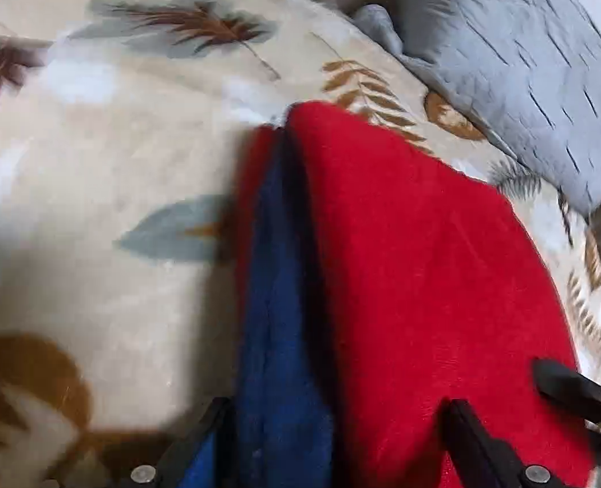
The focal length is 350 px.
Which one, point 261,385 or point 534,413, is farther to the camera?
point 534,413

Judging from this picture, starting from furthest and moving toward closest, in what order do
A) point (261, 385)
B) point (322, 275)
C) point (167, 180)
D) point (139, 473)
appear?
point (167, 180) → point (322, 275) → point (261, 385) → point (139, 473)

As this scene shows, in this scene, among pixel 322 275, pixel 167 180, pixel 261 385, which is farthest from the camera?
pixel 167 180

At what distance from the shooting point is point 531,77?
1.144ft

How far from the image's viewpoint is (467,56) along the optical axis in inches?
12.40

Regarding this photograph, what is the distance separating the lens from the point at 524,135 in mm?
389

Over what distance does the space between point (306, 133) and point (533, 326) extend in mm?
145

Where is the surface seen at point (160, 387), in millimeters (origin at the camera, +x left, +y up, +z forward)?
(43, -41, 94)

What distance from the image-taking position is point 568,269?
0.388 meters

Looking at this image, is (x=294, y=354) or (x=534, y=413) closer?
(x=294, y=354)

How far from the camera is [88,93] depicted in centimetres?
13.2

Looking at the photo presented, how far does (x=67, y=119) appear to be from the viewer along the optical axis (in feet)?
0.395

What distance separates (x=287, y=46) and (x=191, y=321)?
0.234 m

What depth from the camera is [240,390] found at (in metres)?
0.088

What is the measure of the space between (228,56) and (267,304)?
176mm

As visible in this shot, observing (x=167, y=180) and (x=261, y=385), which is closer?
(x=261, y=385)

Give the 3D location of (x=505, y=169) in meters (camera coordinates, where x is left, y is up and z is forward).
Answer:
(-0.261, 0.110, 0.399)

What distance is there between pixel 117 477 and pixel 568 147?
0.617 m

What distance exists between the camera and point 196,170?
5.69 inches

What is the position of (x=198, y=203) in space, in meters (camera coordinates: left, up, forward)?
(0.041, 0.017, 0.137)

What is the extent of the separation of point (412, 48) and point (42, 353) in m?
0.403

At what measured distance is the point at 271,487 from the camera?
0.073m

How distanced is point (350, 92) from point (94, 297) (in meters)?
0.241
